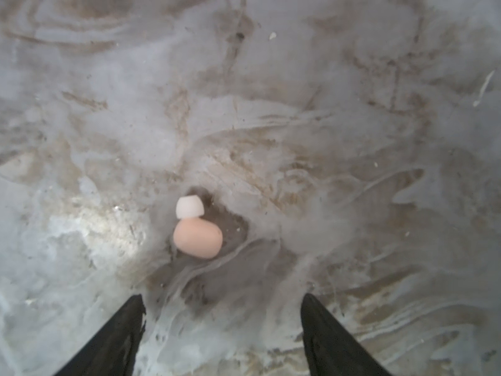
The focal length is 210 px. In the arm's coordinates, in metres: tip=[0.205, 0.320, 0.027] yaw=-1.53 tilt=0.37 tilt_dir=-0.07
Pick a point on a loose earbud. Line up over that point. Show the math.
Loose earbud: at (198, 239)
Going straight down, the gripper lands at: (219, 291)
Gap right in the image ≈ -0.010 m
Gap up in the image ≈ 0.026 m
Image right, in the arm's axes = (cos(yaw), sin(yaw)) = (cos(-1.53), sin(-1.53)) = (0.041, -0.999)
Image up, in the arm's axes = (-sin(yaw), cos(yaw)) = (0.999, 0.041)
Move = gap right × image right + gap up × image up = -0.010 × (0.041, -0.999) + 0.026 × (0.999, 0.041) = (0.026, 0.011) m
New position = tip + move = (0.205, 0.320) + (0.026, 0.011) = (0.231, 0.331) m
Distance to move = √(0.026² + 0.011²) = 0.028 m
Lined up before the move (within 0.02 m)? 0.028 ≥ 0.02, so no
